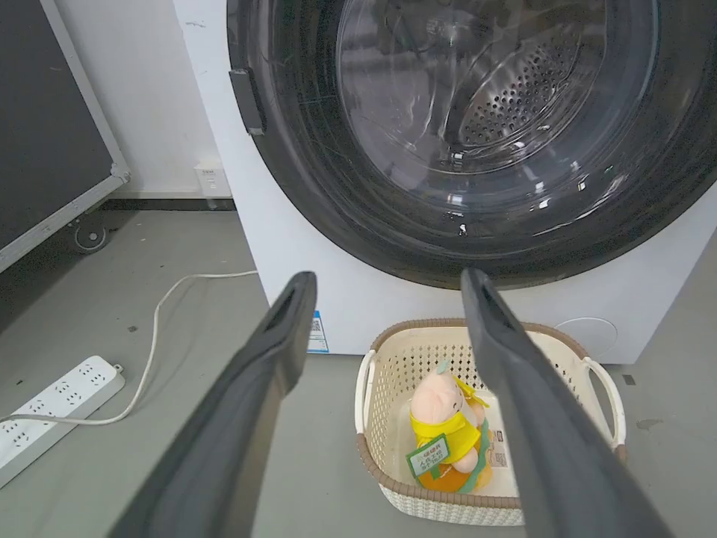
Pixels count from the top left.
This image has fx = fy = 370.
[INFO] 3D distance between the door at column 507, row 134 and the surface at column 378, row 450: 40.5cm
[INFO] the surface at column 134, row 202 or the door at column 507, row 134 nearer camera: The door at column 507, row 134
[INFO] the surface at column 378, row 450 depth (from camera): 43.9cm
